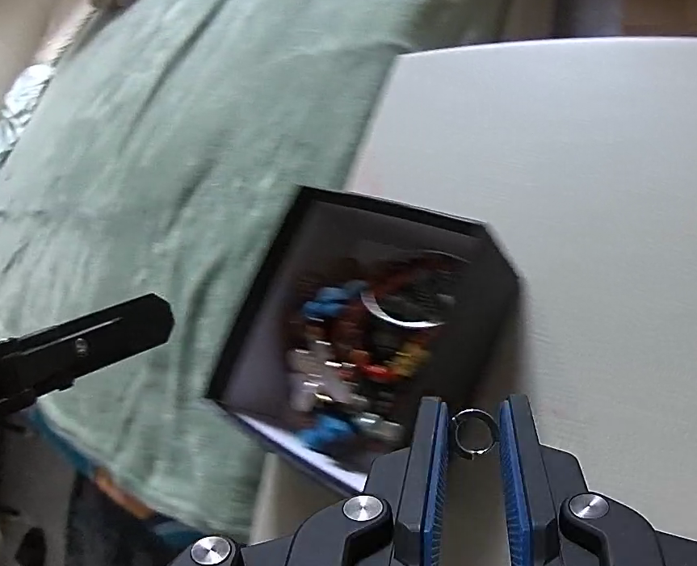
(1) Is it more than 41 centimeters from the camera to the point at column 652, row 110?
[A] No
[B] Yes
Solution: [A]
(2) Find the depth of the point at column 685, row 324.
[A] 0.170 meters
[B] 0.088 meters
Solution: [A]
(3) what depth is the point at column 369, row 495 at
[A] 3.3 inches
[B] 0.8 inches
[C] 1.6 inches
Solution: [A]
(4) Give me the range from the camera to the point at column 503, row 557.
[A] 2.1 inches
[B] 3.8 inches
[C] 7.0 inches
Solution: [C]
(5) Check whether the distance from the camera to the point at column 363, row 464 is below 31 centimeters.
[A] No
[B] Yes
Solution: [B]
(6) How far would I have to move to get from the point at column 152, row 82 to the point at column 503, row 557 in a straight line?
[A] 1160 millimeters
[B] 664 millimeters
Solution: [B]
